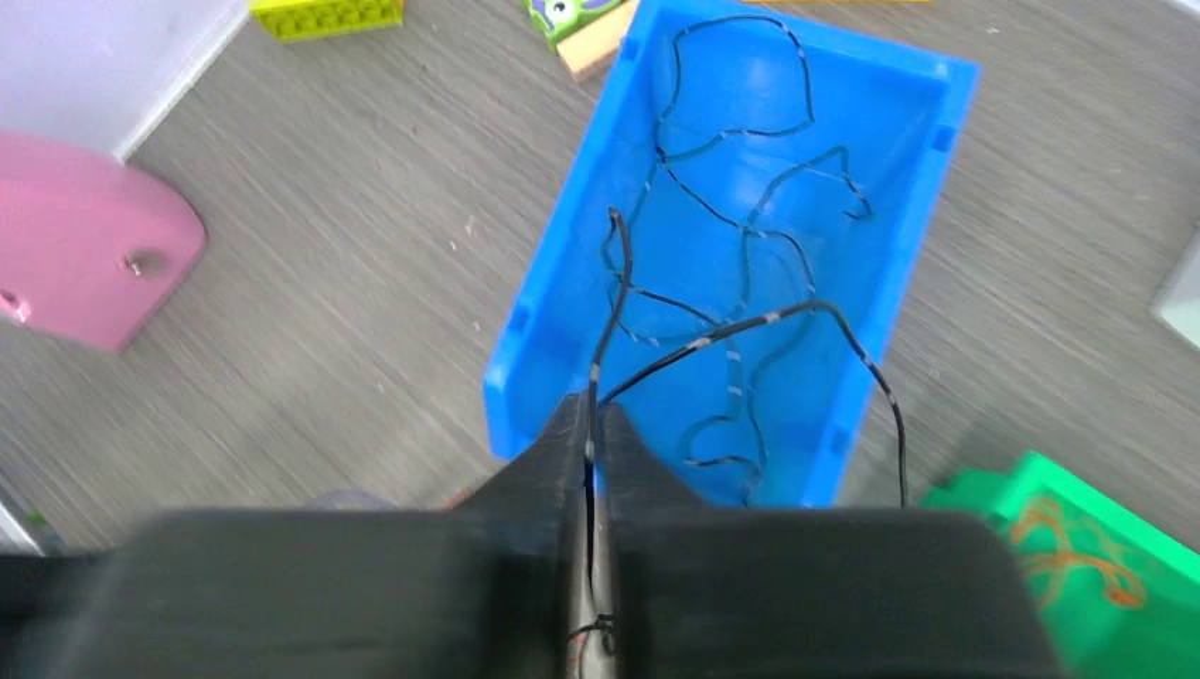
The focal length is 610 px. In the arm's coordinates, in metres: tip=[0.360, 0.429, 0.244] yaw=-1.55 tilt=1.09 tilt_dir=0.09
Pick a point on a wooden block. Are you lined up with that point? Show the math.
Wooden block: pixel (589, 48)
Spot straight below the gripper: (643, 446)
Offset right in the picture ≈ -0.031 m
Offset up in the picture ≈ 0.250 m
Picture right, in the arm's axes = (cos(yaw), sin(yaw)) = (cos(-1.55), sin(-1.55)) = (0.021, -1.000)
Picture up, in the arm's axes = (-sin(yaw), cos(yaw)) = (1.000, 0.021)
Move = offset right · picture right + offset up · picture up = -0.031 · (0.021, -1.000) + 0.250 · (1.000, 0.021) = (0.249, 0.036) m
New position = tip + move = (0.360, 0.429) + (0.249, 0.036) = (0.609, 0.465) m
Distance to move = √(0.249² + 0.036²) = 0.252 m
Lined up (within 0.02 m)? 0.252 ≥ 0.02, so no
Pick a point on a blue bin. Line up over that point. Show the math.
Blue bin: pixel (889, 99)
Spot straight below the gripper: (643, 446)
Offset right in the picture ≈ 0.120 m
Offset up in the picture ≈ 0.154 m
Picture right, in the arm's axes = (cos(yaw), sin(yaw)) = (cos(-1.55), sin(-1.55)) = (0.021, -1.000)
Picture up, in the arm's axes = (-sin(yaw), cos(yaw)) = (1.000, 0.021)
Move = offset right · picture right + offset up · picture up = 0.120 · (0.021, -1.000) + 0.154 · (1.000, 0.021) = (0.157, -0.117) m
New position = tip + move = (0.360, 0.429) + (0.157, -0.117) = (0.517, 0.312) m
Distance to move = √(0.157² + (-0.117)²) = 0.196 m
Lined up before the move (within 0.02 m)? 0.196 ≥ 0.02, so no
